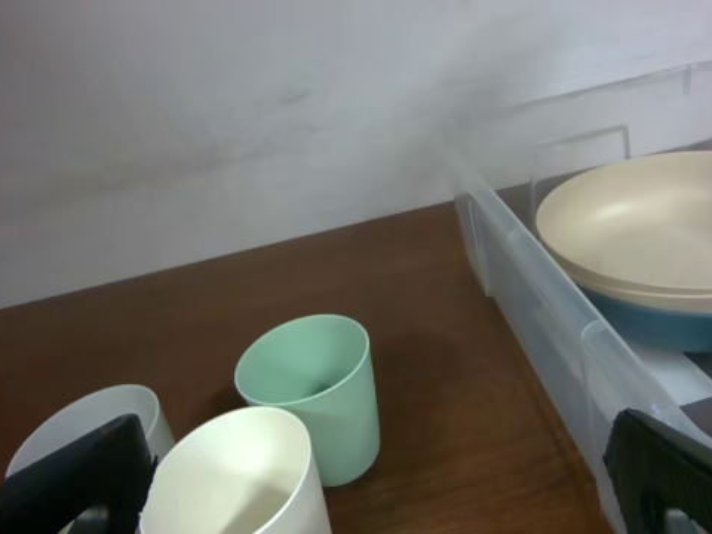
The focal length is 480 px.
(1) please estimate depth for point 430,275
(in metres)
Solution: 0.481
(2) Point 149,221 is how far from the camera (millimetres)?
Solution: 623
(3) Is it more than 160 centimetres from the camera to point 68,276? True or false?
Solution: false
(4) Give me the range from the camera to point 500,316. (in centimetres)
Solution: 39.8
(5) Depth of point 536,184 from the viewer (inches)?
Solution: 17.8
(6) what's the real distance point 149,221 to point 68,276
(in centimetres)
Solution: 13.9
